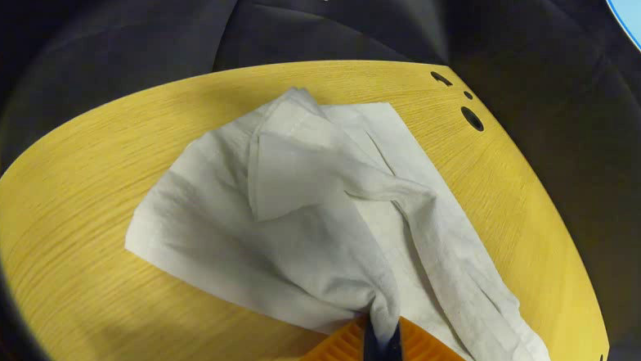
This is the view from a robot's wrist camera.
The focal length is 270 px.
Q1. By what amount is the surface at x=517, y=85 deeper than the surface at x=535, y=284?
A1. 0.152 metres

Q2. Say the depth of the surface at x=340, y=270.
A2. 0.138 metres

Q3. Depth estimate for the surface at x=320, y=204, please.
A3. 0.157 metres

